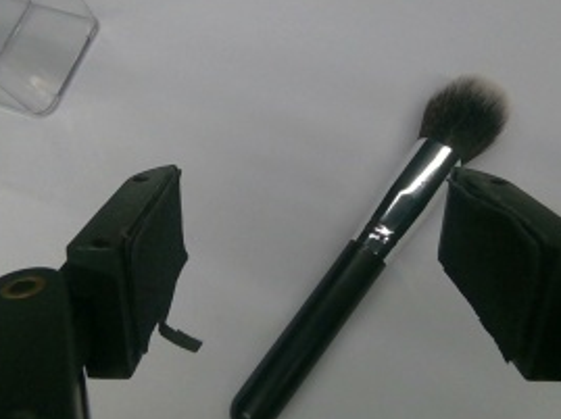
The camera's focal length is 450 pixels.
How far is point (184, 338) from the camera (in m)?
0.180
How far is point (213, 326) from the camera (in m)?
0.181
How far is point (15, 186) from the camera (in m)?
0.205
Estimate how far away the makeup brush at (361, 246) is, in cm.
17.2
